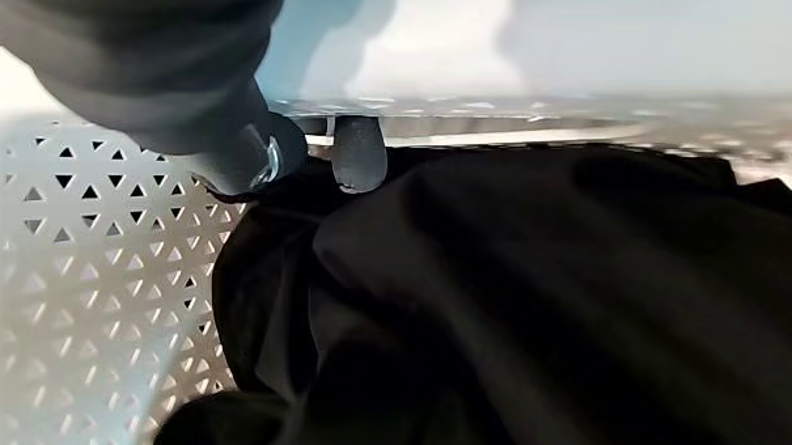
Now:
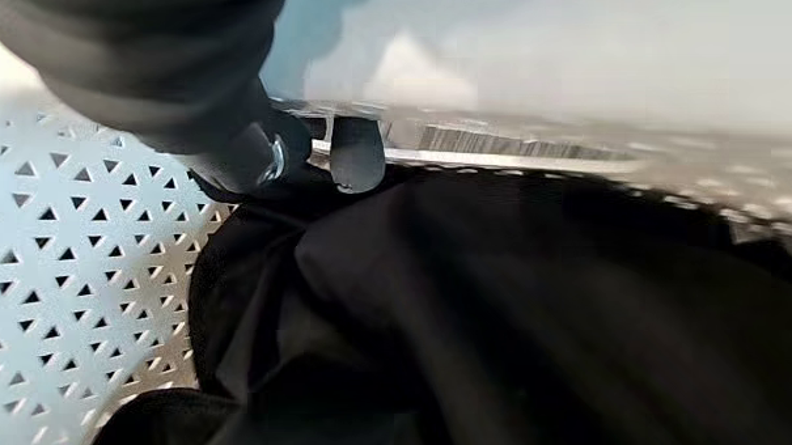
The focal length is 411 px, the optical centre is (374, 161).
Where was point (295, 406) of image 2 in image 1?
on the gripper
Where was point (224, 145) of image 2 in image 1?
on the gripper
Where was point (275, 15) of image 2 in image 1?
on the gripper
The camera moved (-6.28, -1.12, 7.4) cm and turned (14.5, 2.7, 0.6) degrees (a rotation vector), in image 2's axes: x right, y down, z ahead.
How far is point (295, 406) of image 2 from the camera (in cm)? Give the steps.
Same point in image 1: it moves with the camera, so can't triangulate
Estimated depth ≈ 10.6 cm
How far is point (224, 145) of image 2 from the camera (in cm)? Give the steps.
Same point in image 1: it moves with the camera, so can't triangulate
Estimated depth ≈ 8.5 cm
